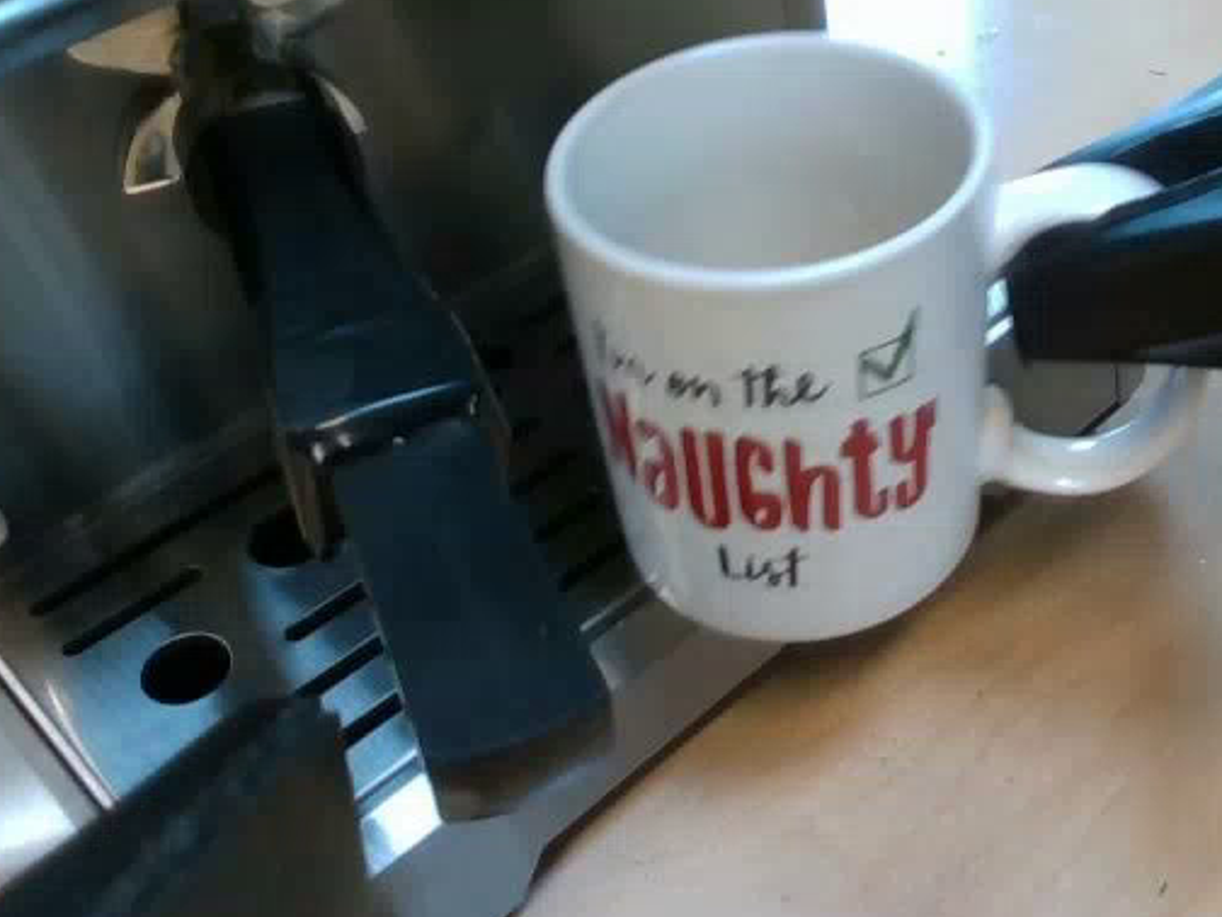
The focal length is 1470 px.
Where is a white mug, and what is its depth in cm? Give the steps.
Position in the image: (786, 226)
Edges: (812, 35), (941, 580)
Size in pixels = √((941 - 812)² + (580 - 35)²) = 560 px
Real size ≈ 11.4 cm
Distance = focal length · real size / size in pixels = 1470 · 11.4 / 560 = 29.9 cm
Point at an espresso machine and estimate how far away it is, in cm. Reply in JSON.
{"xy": [282, 433], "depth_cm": 17.6}
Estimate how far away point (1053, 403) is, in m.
0.41
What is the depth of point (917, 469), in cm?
27.8
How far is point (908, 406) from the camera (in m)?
0.26
